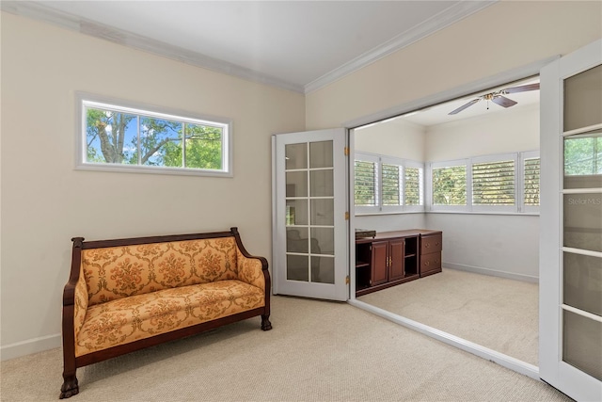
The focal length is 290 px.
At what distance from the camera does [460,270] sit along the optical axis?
513cm

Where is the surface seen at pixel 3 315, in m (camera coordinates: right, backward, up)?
(-2.36, -2.27, -0.91)

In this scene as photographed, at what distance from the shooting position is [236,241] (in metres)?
3.22

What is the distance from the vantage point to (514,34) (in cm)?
201

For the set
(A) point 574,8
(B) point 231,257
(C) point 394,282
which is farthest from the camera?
(C) point 394,282

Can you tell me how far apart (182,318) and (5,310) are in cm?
141

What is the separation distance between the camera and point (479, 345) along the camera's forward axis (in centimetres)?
235

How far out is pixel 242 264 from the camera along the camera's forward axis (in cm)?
302

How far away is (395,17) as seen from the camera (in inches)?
98.0

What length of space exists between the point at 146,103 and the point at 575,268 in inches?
145

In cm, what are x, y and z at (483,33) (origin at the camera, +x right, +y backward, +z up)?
(140, -219, 128)

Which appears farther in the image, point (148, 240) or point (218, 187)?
point (218, 187)

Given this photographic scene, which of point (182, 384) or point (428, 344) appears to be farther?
point (428, 344)

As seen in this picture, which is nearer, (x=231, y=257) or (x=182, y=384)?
(x=182, y=384)

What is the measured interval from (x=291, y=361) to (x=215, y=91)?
113 inches

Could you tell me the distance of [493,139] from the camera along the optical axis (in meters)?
4.89

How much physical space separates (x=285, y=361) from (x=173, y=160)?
2310mm

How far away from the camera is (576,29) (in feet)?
5.69

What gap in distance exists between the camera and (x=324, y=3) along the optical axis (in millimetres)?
2314

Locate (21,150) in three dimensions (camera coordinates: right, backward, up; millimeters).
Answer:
(-2267, -2316, 411)

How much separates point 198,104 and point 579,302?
11.8 ft

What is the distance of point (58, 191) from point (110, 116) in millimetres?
843

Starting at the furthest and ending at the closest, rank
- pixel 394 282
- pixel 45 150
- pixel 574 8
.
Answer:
pixel 394 282, pixel 45 150, pixel 574 8
